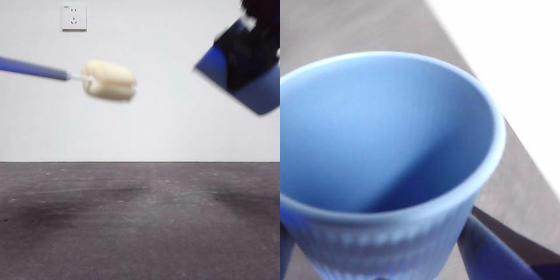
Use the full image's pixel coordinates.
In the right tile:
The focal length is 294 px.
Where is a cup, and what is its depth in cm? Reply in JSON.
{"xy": [371, 167], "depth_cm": 13.9}
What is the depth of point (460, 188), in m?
0.065
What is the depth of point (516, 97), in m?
0.664
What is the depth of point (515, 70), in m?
0.631
